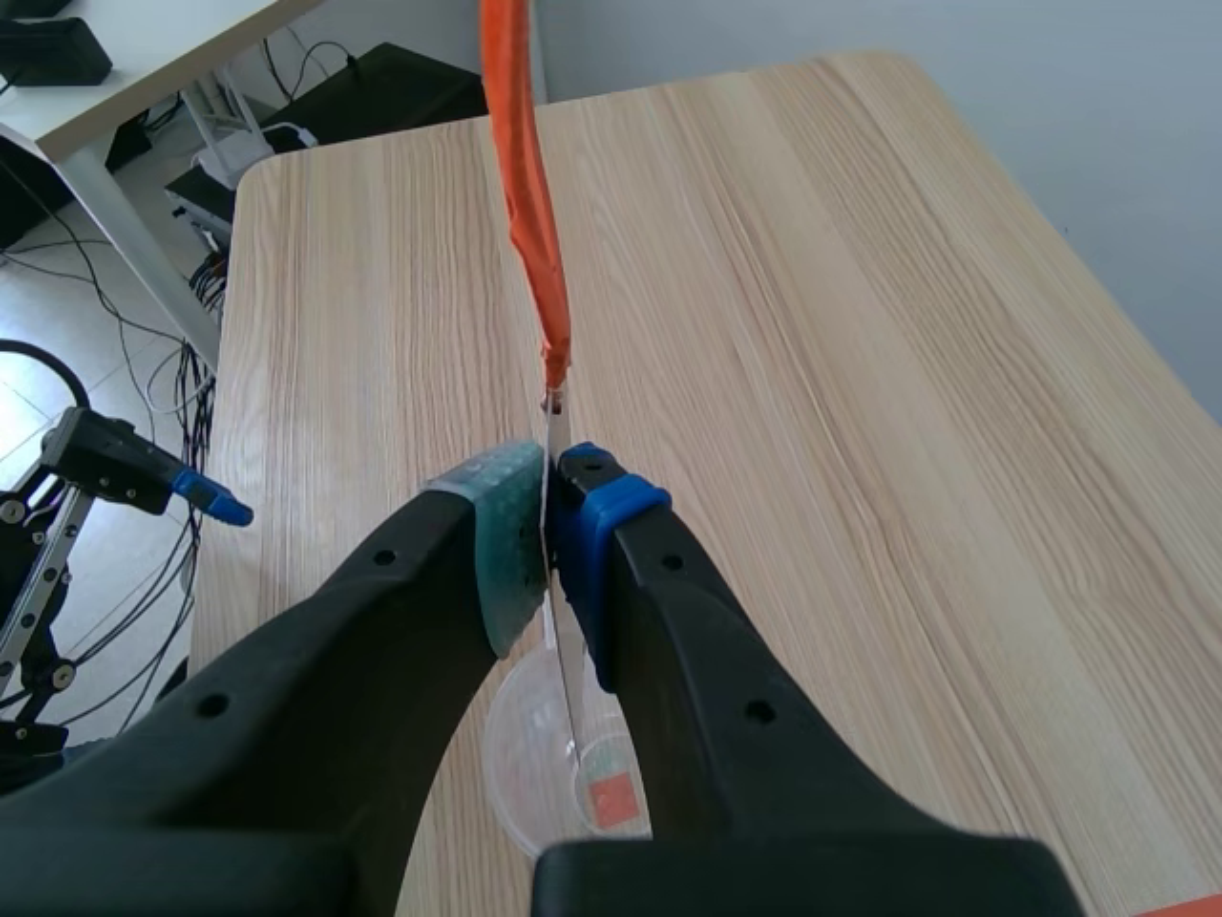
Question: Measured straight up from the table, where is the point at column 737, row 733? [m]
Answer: 0.317 metres

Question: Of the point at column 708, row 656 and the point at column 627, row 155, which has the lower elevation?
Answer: The point at column 627, row 155

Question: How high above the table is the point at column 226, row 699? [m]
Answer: 0.319 metres

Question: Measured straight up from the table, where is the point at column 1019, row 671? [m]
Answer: 0.000 metres

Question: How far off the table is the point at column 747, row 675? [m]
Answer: 0.313 metres

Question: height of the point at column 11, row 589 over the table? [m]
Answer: 0.094 metres

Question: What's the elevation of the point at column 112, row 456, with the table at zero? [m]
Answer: 0.124 metres

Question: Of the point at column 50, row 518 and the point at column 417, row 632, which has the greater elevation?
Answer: The point at column 417, row 632

